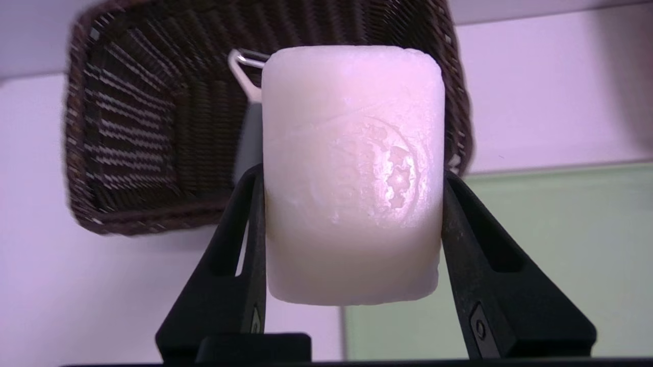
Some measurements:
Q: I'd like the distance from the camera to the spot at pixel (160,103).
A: about 34 cm
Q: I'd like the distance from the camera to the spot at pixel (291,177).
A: about 11 cm
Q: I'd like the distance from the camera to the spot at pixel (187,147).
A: about 34 cm
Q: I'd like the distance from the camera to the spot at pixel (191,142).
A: about 34 cm
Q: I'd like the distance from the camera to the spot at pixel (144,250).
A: about 34 cm
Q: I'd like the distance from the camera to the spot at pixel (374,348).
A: about 29 cm
